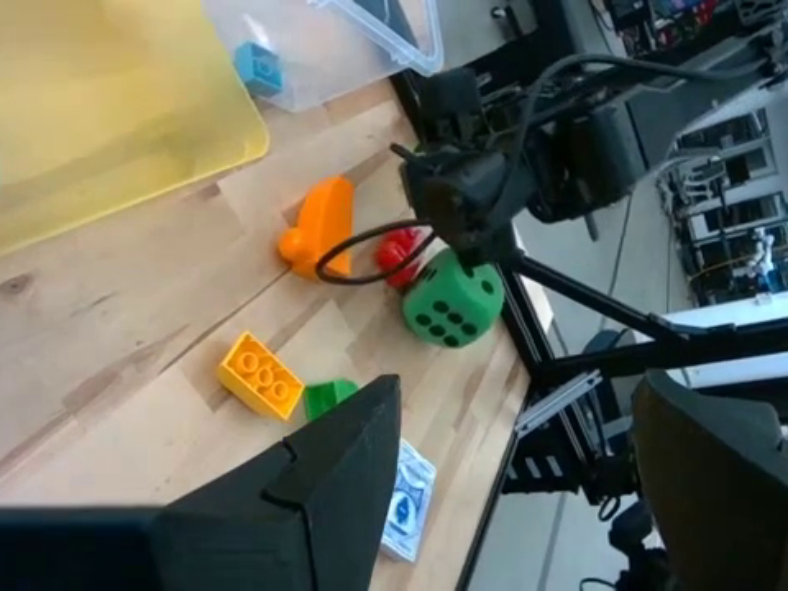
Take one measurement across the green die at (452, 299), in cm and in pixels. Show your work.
Real size ≈ 8.7 cm
Endpoints: (419, 278), (492, 326)
Size in the image = √((492 − 419)² + (326 − 278)²) = 87 px
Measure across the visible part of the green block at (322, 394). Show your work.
Real size ≈ 4.0 cm
Endpoints: (306, 406), (347, 379)
Size in the image = √((347 − 306)² + (406 − 379)²) = 49 px
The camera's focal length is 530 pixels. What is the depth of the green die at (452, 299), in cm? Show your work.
Distance from the camera = focal length × real size ÷ size in the image = 530 × 8.7 ÷ 87 = 53.0 cm
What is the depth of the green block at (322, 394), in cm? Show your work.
Distance from the camera = focal length × real size ÷ size in the image = 530 × 4.0 ÷ 49 = 43.3 cm
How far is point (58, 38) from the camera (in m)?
0.320
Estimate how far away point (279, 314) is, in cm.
42.3
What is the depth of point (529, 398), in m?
0.795
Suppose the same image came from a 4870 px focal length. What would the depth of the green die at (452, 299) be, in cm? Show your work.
Distance from the camera = focal length × real size ÷ size in the image = 4870 × 8.7 ÷ 87 = 487.0 cm
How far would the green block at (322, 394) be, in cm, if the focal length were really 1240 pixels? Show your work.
Distance from the camera = focal length × real size ÷ size in the image = 1240 × 4.0 ÷ 49 = 101.2 cm
